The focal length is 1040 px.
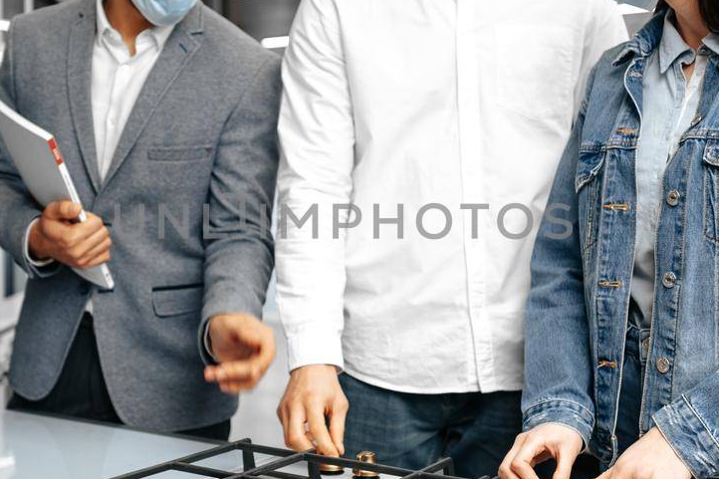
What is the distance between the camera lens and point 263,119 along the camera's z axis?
5.81 ft

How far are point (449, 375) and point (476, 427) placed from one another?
0.10 metres

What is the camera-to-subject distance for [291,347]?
143cm

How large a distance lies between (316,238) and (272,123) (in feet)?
1.10

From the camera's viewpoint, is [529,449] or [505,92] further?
[505,92]

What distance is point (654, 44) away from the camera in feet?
4.20

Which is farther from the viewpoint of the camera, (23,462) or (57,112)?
(57,112)

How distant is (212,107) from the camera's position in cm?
175

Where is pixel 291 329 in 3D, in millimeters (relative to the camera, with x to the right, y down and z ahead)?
(-97, 127, 1468)

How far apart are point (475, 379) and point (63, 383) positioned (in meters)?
0.73

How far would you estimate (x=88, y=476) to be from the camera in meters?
1.23

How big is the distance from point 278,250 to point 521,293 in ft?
1.19

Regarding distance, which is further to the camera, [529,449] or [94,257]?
[94,257]

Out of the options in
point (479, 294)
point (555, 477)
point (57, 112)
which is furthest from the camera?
point (57, 112)

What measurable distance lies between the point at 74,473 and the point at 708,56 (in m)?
0.91

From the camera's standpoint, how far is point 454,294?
4.91ft

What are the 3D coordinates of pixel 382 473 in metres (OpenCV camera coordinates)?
(0.03, 0.26, 1.15)

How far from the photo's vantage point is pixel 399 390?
1523 millimetres

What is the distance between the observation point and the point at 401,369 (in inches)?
59.8

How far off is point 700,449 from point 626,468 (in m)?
0.08

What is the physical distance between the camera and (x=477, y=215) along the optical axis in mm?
1502

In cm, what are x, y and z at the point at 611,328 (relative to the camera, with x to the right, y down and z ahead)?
(30, 10, 123)

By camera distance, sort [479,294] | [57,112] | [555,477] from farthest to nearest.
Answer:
[57,112] → [479,294] → [555,477]
